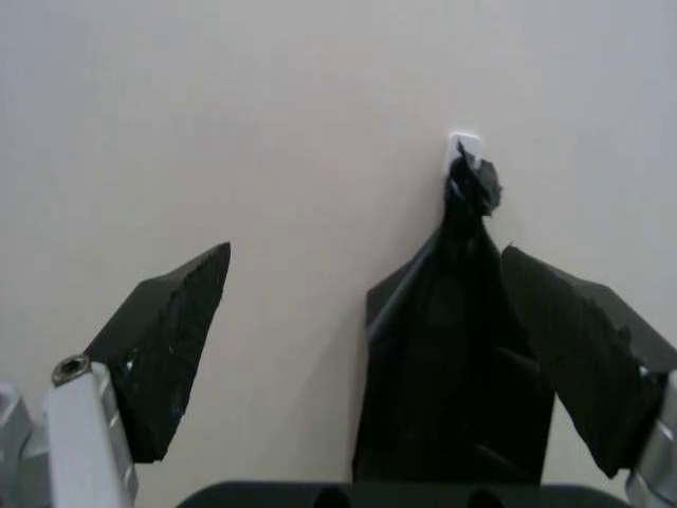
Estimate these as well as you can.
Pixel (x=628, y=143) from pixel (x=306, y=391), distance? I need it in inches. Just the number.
21.6

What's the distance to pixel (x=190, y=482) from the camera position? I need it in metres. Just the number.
0.469

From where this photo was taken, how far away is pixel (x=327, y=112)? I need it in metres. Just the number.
0.443

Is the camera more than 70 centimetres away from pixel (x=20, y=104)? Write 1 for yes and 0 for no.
0

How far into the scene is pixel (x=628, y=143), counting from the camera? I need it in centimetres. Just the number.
50.8

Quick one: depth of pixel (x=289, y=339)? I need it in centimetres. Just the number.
46.9

